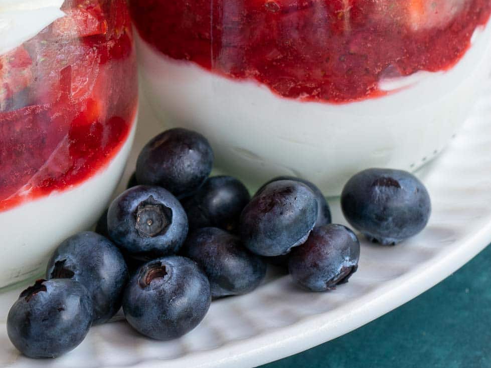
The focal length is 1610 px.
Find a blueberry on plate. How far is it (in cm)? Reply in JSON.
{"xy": [92, 270], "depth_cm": 28.7}
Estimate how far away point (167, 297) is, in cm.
28.1
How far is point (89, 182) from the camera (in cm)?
29.8
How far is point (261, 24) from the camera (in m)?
0.295
